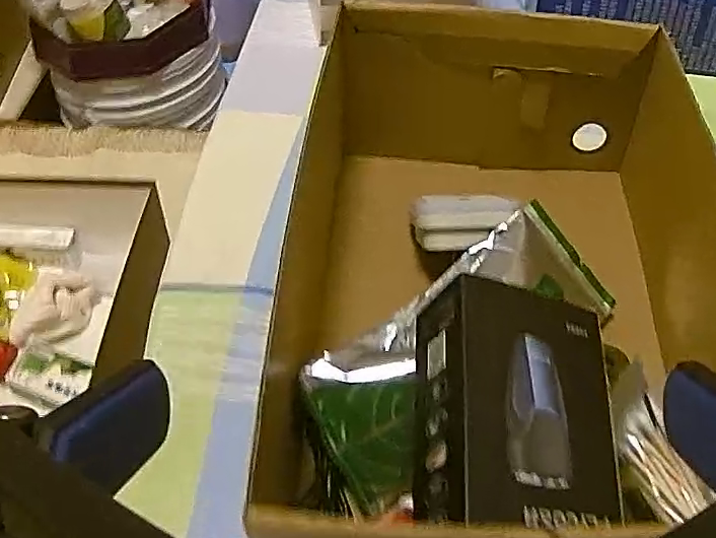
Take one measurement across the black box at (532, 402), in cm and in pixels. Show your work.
Real size ≈ 8.5 cm
Edges: (417, 400), (609, 404)
Size in pixels = sqrt((609 - 417)^2 + (404 - 400)^2) = 192 px
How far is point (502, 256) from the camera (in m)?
0.412
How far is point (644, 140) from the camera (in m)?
0.498
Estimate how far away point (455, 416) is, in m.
0.290
